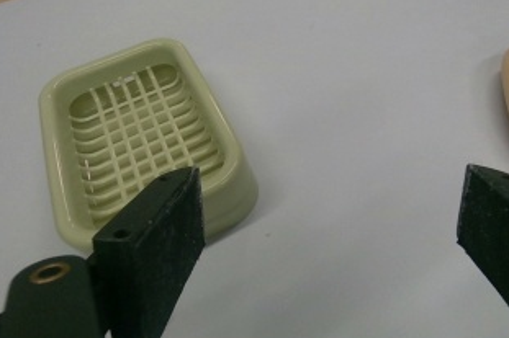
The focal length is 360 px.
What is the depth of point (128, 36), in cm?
27.0
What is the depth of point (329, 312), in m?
0.15
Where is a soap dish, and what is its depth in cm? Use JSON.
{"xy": [135, 123], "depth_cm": 19.5}
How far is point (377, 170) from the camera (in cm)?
18.5
